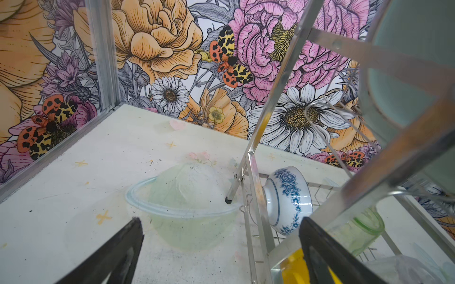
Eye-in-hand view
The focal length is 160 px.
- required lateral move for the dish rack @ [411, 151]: right
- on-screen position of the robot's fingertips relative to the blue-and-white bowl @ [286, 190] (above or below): below
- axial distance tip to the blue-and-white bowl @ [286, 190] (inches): 5.0
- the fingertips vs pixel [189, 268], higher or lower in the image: higher
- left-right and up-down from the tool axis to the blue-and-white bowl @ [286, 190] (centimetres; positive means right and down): [10.5, 9.8]
